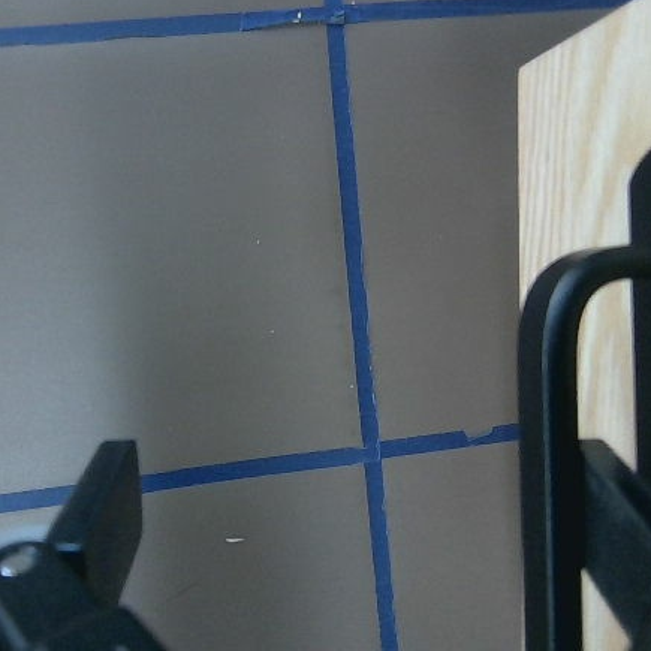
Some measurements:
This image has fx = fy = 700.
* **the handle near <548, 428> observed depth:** 0.135 m
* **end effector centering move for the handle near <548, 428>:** right by 0.037 m; up by 0.017 m
